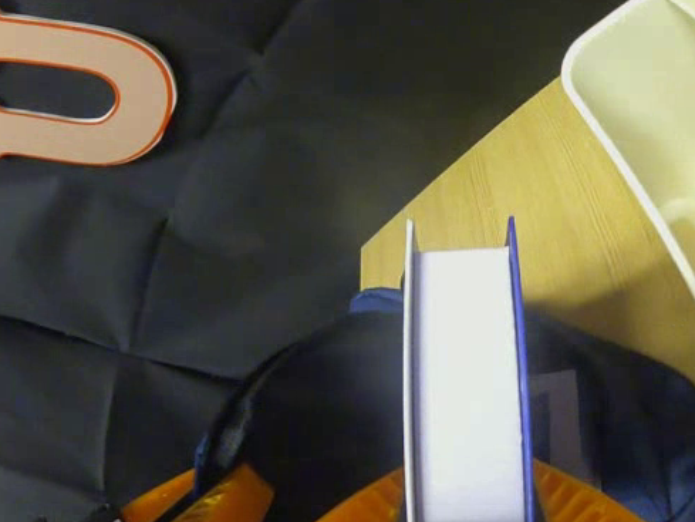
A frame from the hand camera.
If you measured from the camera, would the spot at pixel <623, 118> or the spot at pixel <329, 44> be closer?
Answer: The spot at pixel <623, 118> sits closer.
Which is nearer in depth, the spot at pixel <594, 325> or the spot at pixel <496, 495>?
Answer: The spot at pixel <496, 495> sits closer.
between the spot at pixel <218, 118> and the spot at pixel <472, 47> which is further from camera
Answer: Farther: the spot at pixel <218, 118>
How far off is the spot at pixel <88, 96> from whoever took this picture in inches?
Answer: About 17.4 in from the camera.
